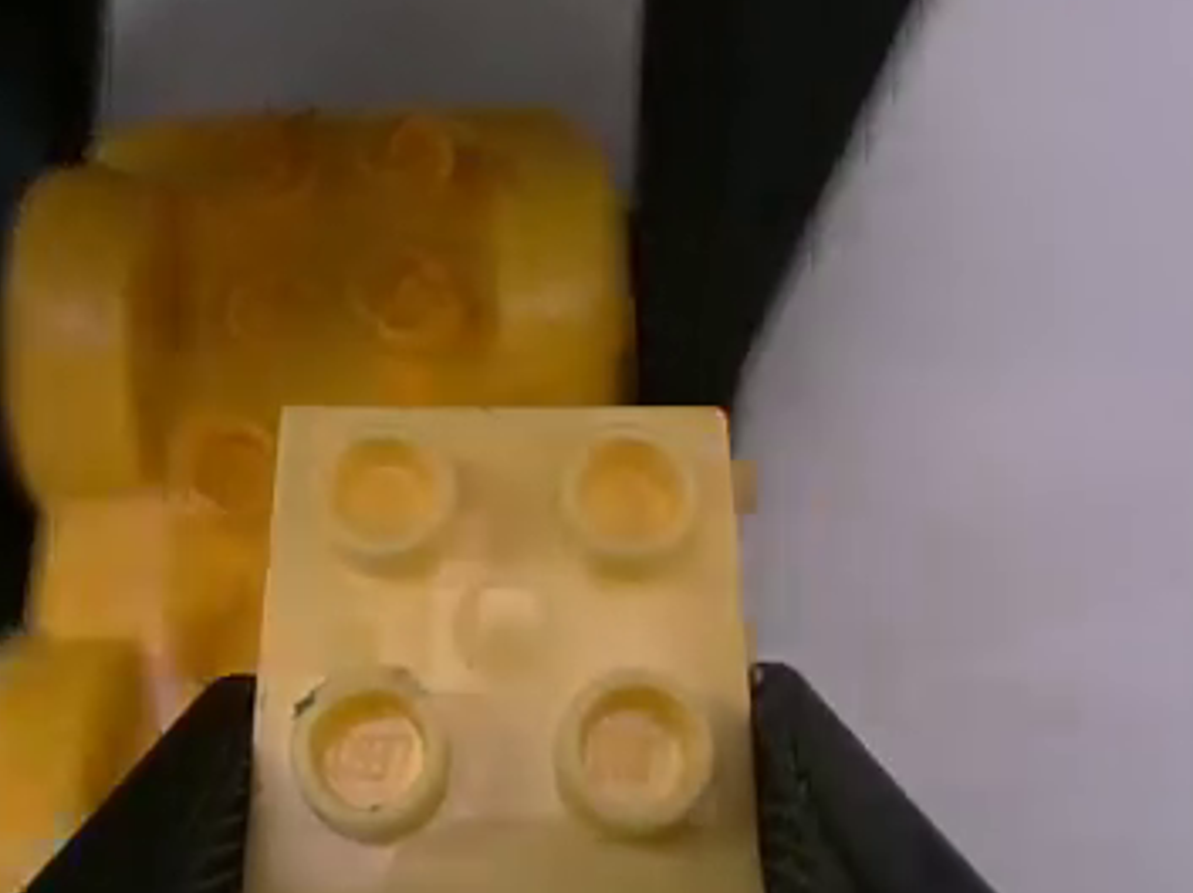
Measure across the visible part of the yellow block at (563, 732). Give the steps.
True size ≈ 3.1 cm
Opposite edges: (258, 732), (748, 732)
Apparent size = 748 - 258 = 490 px
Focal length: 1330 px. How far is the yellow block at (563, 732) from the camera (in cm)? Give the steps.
Distance = focal length * true size / apparent size = 1330 * 3.1 / 490 = 8.4 cm
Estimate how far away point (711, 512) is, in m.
0.090
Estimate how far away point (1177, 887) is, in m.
0.123
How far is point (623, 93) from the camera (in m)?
0.165
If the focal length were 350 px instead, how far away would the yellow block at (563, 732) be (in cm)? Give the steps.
Distance = focal length * true size / apparent size = 350 * 3.1 / 490 = 2.2 cm
